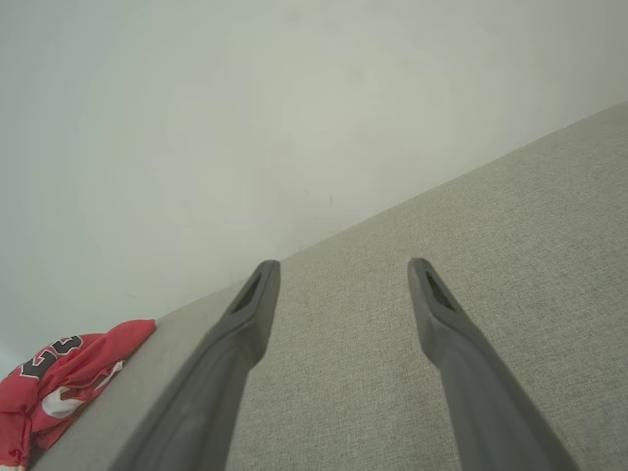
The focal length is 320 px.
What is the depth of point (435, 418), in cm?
19.4
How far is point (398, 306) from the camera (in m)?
0.277
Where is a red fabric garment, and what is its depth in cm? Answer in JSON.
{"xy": [30, 409], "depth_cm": 38.8}
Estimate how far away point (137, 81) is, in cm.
54.6
